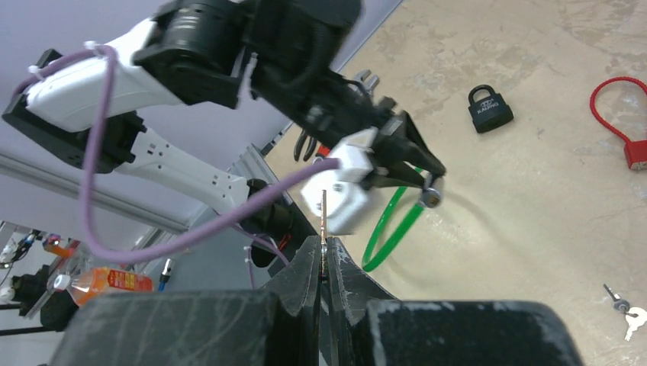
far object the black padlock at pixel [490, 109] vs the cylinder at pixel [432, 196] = black padlock
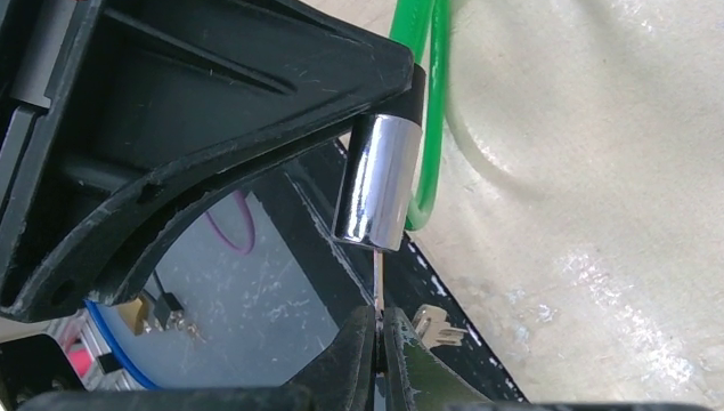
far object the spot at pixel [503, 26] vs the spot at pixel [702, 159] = spot at pixel [503, 26]
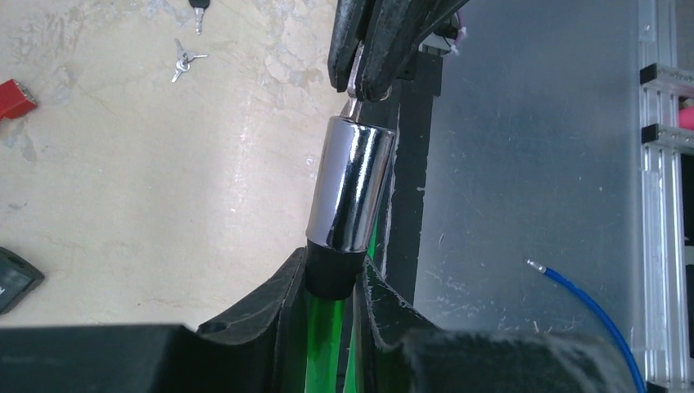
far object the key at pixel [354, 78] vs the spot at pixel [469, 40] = spot at pixel [469, 40]
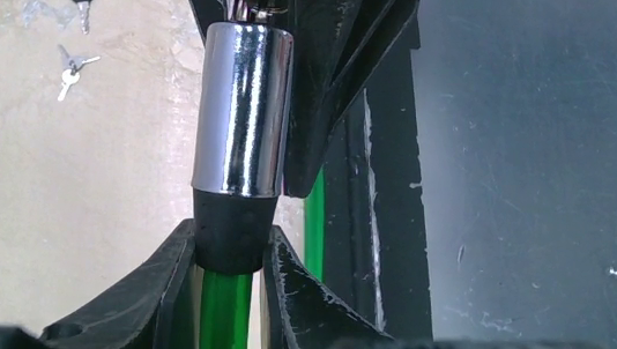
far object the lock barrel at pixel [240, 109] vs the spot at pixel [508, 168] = spot at pixel [508, 168]
